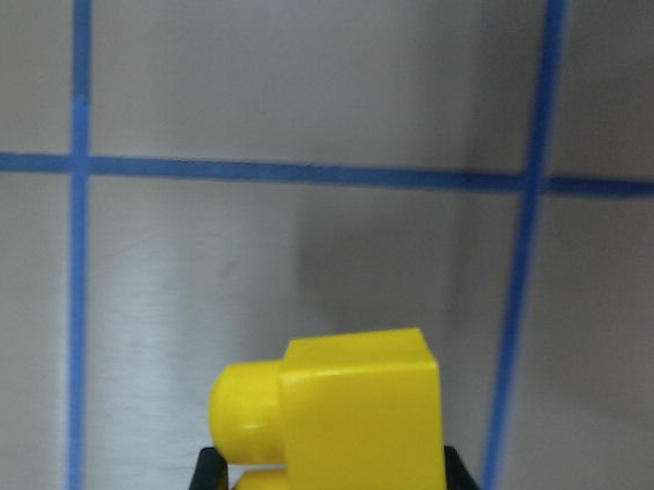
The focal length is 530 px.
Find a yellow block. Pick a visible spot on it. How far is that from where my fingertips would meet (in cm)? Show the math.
Where the fingertips would meet: at (331, 467), depth ≈ 16.0 cm
Yellow block: at (345, 445), depth ≈ 12.5 cm
Forward = object depth − fingertip depth = 12.5 − 16.0 = -3.5 cm
Right of the fingertips ≈ 0.0 cm
Down from the fingertips ≈ -1.8 cm
Distance = √(forward² + right² + down²) = √((-3.5)² + 0.0² + (-1.8)²) = 3.9 cm
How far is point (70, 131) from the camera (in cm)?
28.2
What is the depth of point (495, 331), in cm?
28.9
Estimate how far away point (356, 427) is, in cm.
12.4
